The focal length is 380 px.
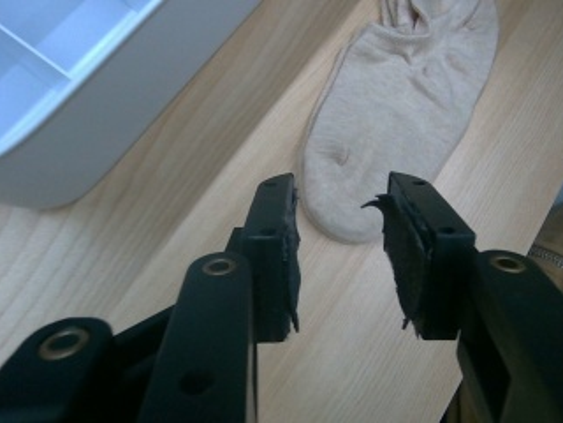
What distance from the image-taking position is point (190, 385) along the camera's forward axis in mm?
53

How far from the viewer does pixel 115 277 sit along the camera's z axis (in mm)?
195

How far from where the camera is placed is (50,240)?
195mm

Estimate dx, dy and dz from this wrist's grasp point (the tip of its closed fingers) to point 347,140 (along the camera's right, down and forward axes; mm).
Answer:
(24, -37, 113)

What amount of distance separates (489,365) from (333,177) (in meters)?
0.158

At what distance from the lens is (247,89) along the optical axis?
219mm

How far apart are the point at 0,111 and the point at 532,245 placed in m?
0.319

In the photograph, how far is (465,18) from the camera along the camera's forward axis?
0.244 meters

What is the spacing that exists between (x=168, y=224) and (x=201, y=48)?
0.299 ft

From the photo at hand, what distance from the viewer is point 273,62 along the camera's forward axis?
0.224 m

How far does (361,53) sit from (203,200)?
5.13 inches

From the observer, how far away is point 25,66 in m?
0.196

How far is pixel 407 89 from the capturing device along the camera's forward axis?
0.754 feet

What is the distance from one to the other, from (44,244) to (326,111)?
16.1 cm

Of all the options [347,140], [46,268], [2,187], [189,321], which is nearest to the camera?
[189,321]

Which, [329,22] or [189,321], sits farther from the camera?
[329,22]

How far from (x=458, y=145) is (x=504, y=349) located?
0.644ft

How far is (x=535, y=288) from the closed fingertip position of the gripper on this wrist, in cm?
5.6

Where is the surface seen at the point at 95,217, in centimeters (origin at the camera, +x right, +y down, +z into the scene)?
(-9.2, 0.3, 19.9)

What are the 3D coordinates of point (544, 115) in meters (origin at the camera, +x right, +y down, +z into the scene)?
(0.175, -0.064, 0.238)

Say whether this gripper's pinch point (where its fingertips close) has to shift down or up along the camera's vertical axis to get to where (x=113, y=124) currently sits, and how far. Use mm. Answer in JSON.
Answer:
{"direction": "up", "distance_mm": 33}

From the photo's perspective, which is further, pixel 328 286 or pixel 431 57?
pixel 431 57

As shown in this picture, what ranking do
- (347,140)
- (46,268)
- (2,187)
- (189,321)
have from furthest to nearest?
1. (347,140)
2. (46,268)
3. (2,187)
4. (189,321)

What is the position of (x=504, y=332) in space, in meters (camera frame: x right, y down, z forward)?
(0.035, 0.019, 0.058)

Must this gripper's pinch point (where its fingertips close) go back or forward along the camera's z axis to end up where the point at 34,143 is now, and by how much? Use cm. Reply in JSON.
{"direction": "forward", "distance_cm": 2.4}

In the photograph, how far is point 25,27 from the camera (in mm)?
207
